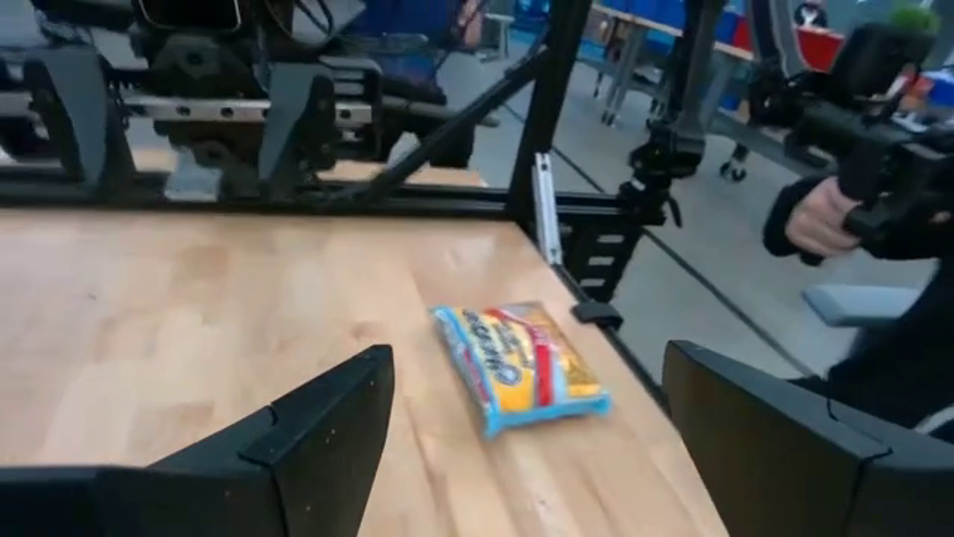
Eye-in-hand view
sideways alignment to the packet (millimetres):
right 29
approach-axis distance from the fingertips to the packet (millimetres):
239
